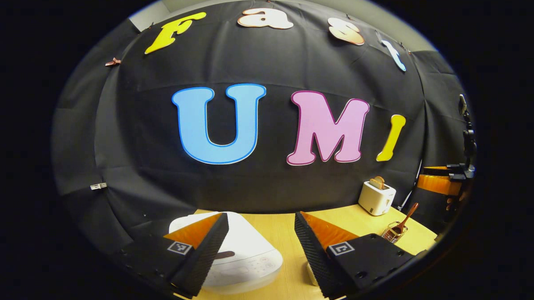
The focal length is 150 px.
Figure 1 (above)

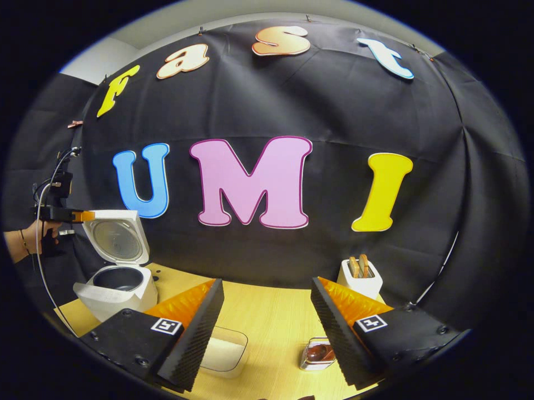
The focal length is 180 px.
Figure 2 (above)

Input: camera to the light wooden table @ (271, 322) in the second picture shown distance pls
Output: From where the picture was taken, the light wooden table @ (271, 322) in the second picture shown is about 17.9 in away.
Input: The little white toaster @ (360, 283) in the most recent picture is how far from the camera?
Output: Along the camera's viewing axis, the little white toaster @ (360, 283) in the most recent picture is 17.2 in out.
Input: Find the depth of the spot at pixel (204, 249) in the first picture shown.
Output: The range from the camera to the spot at pixel (204, 249) in the first picture shown is 2.5 in.
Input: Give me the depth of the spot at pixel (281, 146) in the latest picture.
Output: The spot at pixel (281, 146) in the latest picture sits 19.0 in from the camera.
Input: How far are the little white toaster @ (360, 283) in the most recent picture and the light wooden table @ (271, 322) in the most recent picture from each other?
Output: The real-world distance between the little white toaster @ (360, 283) in the most recent picture and the light wooden table @ (271, 322) in the most recent picture is approximately 12.6 in.
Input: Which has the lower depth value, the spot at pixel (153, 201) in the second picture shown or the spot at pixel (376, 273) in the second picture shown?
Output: Of the spot at pixel (153, 201) in the second picture shown and the spot at pixel (376, 273) in the second picture shown, the lower depth value goes to the spot at pixel (376, 273) in the second picture shown.
